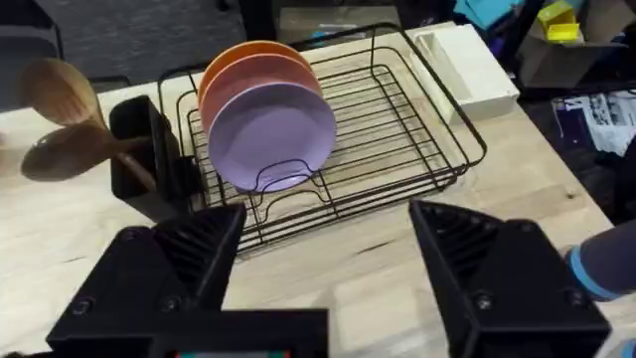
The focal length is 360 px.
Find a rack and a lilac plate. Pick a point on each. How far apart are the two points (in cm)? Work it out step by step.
Rack: pixel (398, 129), depth ≈ 61.2 cm
Lilac plate: pixel (273, 134), depth ≈ 50.4 cm
Difference across the image ≈ 19.7 cm
Depth difference = 61.2 - 50.4 = 10.8 cm
Distance = sqrt(difference across the image^2 + depth difference^2) = sqrt(19.7^2 + 10.8^2) = 22.5 cm
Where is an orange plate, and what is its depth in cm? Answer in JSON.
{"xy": [248, 60], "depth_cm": 45.9}
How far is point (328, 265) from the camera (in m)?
0.494
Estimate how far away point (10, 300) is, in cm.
47.0
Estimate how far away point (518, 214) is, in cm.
53.5
